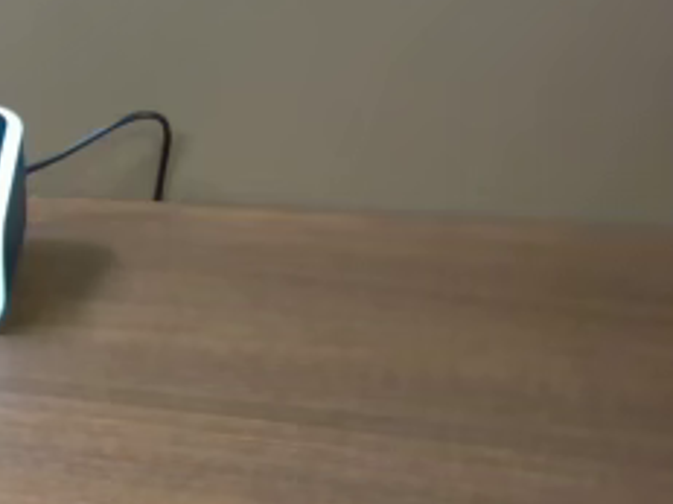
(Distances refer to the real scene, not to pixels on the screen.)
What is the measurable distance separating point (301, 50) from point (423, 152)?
0.338ft

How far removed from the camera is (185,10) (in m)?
0.580

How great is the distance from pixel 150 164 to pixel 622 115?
0.300m

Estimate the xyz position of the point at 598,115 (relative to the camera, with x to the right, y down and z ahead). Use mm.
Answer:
(157, -84, 606)

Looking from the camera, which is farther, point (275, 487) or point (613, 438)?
point (613, 438)

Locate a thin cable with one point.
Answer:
[164,147]

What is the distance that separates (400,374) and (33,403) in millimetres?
176

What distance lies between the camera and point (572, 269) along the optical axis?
583 millimetres

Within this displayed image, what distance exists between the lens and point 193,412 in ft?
1.407

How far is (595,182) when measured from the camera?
62.7cm

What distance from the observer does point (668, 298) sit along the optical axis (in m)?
0.556

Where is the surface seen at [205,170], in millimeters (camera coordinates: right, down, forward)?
(-89, -55, 629)

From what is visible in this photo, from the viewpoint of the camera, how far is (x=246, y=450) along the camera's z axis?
0.406 m

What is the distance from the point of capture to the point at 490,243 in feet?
2.000

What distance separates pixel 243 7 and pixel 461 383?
10.54 inches

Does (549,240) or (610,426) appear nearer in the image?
(610,426)

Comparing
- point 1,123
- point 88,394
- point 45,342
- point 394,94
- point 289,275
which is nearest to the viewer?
point 88,394

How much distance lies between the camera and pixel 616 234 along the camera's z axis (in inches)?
24.76
